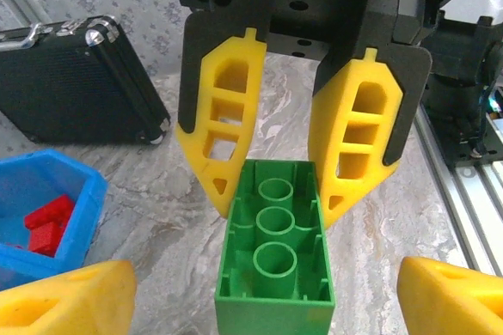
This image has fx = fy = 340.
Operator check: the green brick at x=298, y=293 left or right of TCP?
Right
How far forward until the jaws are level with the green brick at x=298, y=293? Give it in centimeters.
0.6 cm
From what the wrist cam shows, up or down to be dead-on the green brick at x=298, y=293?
Down
